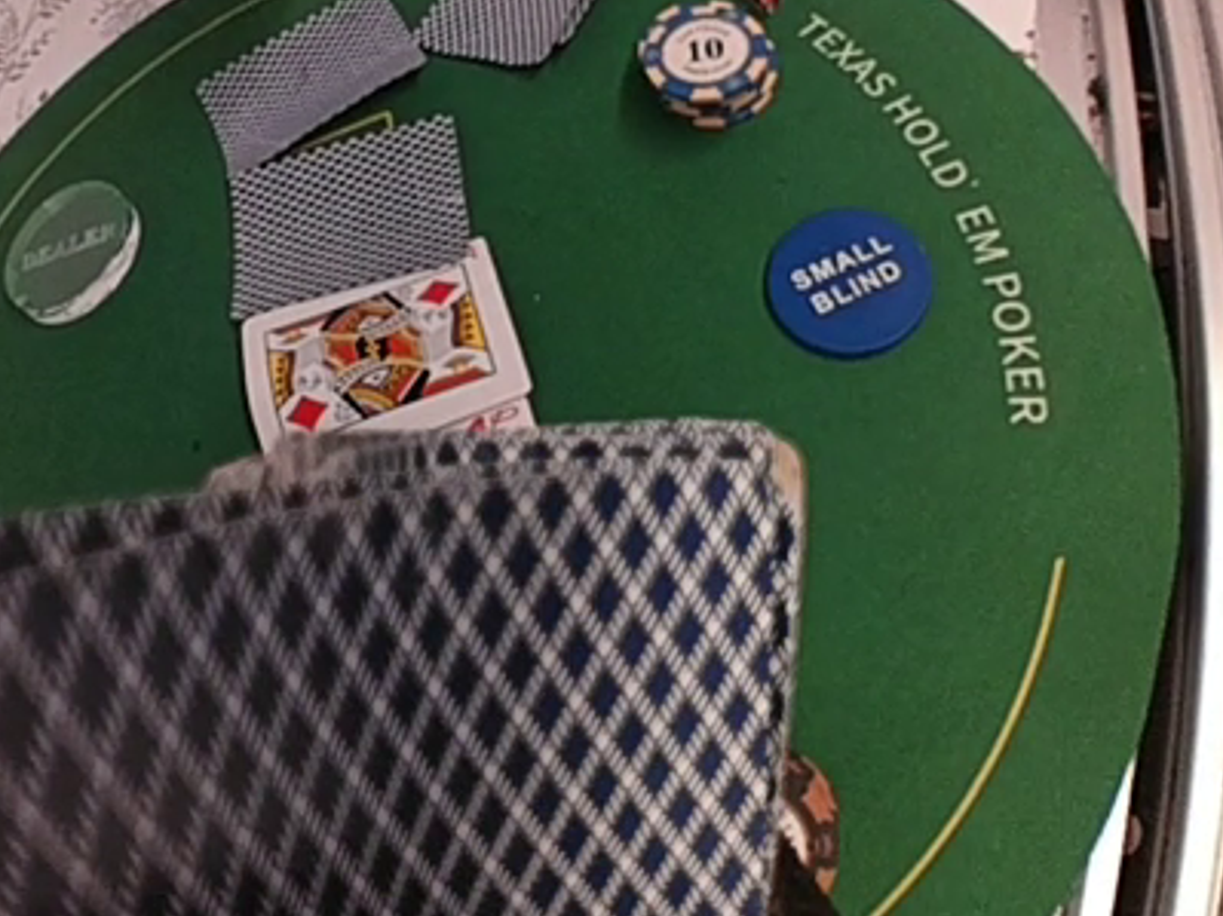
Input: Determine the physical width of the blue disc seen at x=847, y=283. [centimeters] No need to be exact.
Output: Looks like 5 centimeters.
